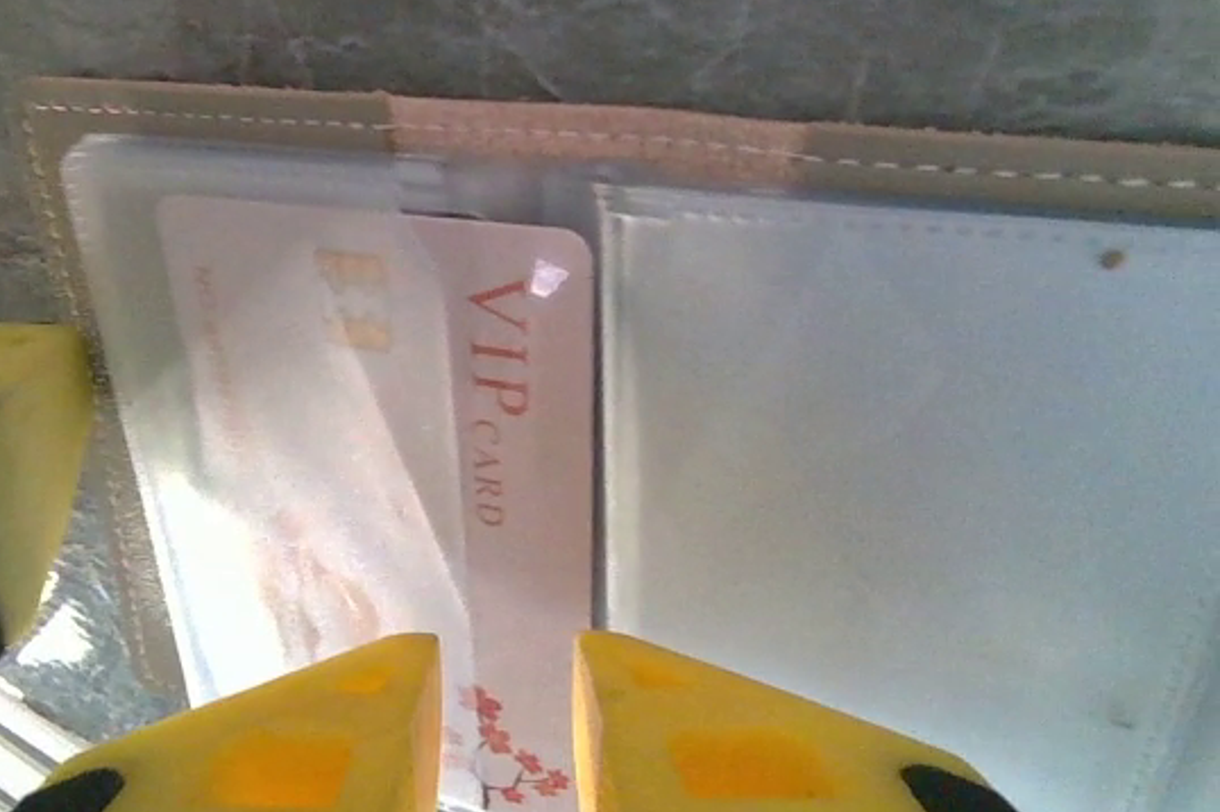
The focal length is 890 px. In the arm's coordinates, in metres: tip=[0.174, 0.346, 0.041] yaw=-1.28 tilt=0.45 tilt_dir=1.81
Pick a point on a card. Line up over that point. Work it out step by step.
Card: pixel (391, 368)
Spot straight below the gripper: (564, 580)
Gap right in the image ≈ -0.022 m
Gap up in the image ≈ 0.024 m
Image right, in the arm's axes = (cos(yaw), sin(yaw)) = (cos(-1.28), sin(-1.28)) = (0.287, -0.958)
Image up, in the arm's axes = (-sin(yaw), cos(yaw)) = (0.958, 0.287)
Move = gap right * image right + gap up * image up = -0.022 * (0.287, -0.958) + 0.024 * (0.958, 0.287) = (0.017, 0.028) m
Goal = tip + move = (0.174, 0.346) + (0.017, 0.028) = (0.191, 0.374) m
Distance to move = sqrt(0.017^2 + 0.028^2) = 0.033 m
Already lined up (within 0.02 m)? 0.033 >= 0.02, so no
